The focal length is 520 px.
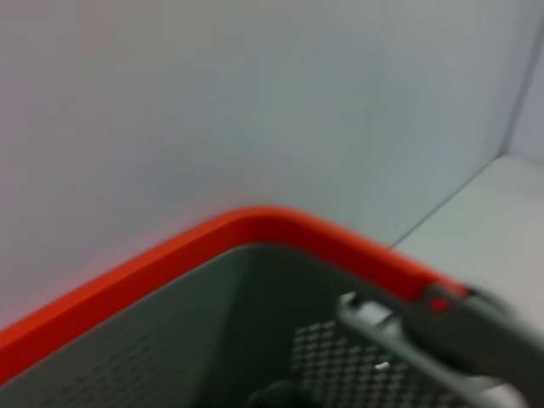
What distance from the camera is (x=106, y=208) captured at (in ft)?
0.859

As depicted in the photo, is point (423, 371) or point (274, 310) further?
point (274, 310)

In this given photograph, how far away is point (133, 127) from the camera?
0.832ft

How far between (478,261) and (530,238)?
8.4 centimetres

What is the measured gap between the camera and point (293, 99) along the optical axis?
33.5cm

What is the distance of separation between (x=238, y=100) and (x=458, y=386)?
0.206m

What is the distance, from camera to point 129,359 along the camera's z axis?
305mm

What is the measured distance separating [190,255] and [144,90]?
102 millimetres

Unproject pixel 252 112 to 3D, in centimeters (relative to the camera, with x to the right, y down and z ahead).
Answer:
(-0.8, -5.7, 31.1)

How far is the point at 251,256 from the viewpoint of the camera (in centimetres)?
33.7

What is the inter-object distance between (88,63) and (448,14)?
1.066ft

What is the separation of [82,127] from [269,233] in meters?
0.138

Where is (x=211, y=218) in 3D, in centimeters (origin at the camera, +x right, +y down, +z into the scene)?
(-3.4, 0.7, 32.2)

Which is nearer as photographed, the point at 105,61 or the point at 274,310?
the point at 105,61

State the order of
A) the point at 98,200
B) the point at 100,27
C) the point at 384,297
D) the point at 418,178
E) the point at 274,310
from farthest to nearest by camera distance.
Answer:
the point at 418,178, the point at 274,310, the point at 384,297, the point at 98,200, the point at 100,27

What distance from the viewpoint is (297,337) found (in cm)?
37.2

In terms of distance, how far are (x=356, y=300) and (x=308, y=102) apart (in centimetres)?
13.4

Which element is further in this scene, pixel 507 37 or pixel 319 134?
pixel 507 37

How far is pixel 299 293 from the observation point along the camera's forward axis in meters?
0.348

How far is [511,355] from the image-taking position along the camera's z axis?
25.1 centimetres

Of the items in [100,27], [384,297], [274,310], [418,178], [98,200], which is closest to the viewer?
[100,27]

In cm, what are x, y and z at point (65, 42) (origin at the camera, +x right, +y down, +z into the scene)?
(-8.2, -6.7, 21.2)

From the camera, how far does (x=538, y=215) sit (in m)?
0.636
